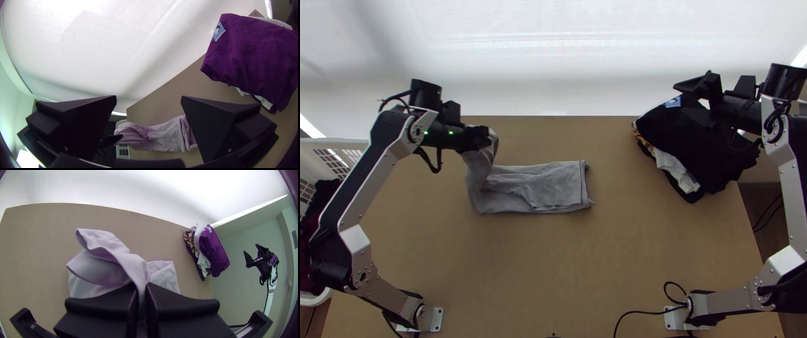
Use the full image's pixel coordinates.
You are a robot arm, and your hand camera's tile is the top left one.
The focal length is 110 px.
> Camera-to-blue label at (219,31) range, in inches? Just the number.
9.3
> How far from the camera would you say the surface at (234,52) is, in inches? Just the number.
7.4
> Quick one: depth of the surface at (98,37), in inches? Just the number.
16.0
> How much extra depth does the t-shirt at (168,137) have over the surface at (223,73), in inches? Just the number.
8.0
